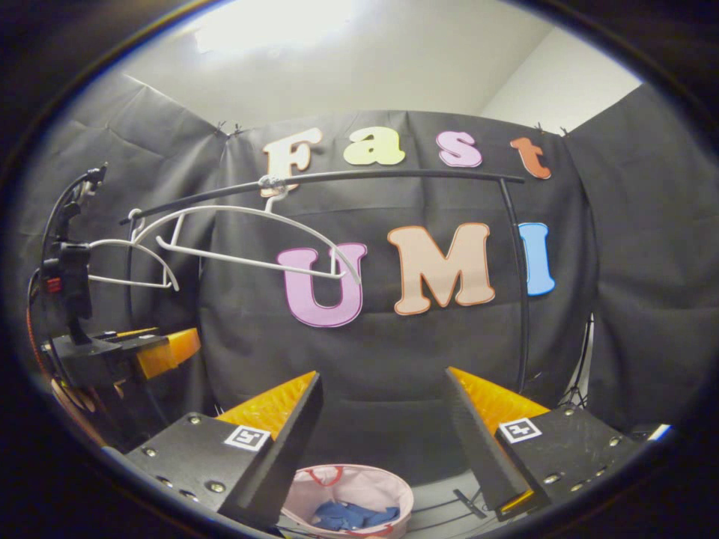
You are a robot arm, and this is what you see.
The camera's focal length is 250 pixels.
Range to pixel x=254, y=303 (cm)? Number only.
76.1
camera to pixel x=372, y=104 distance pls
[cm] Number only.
160.2
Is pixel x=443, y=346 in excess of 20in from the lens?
Yes
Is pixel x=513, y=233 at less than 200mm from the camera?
No
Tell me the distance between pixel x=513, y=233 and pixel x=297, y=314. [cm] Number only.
67.3
